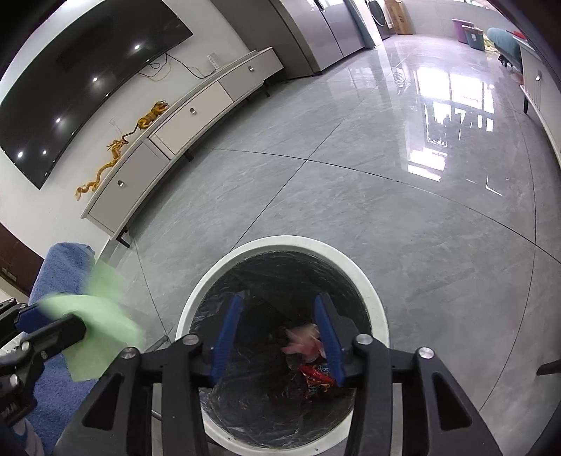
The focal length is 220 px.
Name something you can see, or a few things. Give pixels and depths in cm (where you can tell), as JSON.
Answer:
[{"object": "blue towel", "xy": [59, 274]}, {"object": "bin", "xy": [368, 291], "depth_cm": 17.6}, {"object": "pink wrapper", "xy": [301, 338], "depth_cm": 34.1}]

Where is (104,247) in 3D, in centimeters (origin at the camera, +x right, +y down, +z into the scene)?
(-134.0, 2.8, 128.1)

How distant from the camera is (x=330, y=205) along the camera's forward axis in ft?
1.93

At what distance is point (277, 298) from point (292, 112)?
109.0cm

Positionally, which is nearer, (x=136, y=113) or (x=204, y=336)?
(x=204, y=336)

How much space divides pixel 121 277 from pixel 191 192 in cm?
65.9

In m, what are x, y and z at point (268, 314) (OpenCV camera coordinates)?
(-0.014, 0.117, 0.346)

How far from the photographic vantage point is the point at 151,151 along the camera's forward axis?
105.9 centimetres

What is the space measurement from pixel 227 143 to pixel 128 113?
0.80m

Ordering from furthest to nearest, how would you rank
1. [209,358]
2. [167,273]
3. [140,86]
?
[140,86] → [167,273] → [209,358]

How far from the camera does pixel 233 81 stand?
45.95 inches

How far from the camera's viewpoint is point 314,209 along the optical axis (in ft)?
1.99

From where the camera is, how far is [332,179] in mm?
636

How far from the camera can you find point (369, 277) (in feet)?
1.43

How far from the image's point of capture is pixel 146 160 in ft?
3.47

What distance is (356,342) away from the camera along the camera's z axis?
0.249 feet

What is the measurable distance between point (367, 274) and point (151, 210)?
134.8cm

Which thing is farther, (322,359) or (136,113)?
(136,113)
